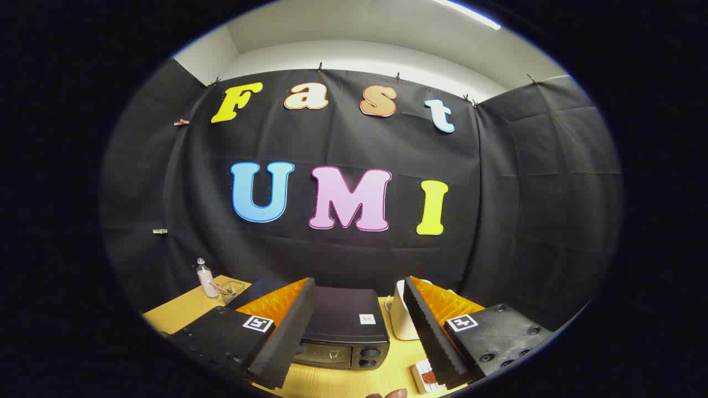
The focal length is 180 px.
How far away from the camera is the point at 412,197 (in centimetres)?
83.2

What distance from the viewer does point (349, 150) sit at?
2.633 ft

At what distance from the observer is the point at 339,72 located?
79.2 cm

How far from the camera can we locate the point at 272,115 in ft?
2.436

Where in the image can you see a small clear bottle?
(206, 279)

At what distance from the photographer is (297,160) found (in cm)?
77.0

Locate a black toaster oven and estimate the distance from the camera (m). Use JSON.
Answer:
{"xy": [345, 331], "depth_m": 0.243}

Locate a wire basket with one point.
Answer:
(233, 290)

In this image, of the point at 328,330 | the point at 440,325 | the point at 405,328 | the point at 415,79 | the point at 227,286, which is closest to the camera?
the point at 440,325

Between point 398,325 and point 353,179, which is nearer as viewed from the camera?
point 398,325

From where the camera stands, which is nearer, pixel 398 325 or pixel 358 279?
pixel 398 325

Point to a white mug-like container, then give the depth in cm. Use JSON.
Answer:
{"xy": [401, 318], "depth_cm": 40.2}

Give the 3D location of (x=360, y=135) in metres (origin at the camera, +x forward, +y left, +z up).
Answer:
(0.813, -0.006, 0.394)

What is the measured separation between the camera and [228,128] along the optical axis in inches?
27.37

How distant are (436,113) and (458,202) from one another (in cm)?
62.3

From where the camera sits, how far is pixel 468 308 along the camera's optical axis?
3.04 inches

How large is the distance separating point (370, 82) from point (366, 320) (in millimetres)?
1226

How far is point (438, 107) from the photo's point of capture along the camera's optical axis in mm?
890

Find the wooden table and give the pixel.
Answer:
[177, 315]

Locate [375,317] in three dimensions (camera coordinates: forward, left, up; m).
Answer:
(0.295, -0.031, -0.252)

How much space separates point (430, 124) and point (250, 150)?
3.195 ft

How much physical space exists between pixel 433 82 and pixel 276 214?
1.383 m
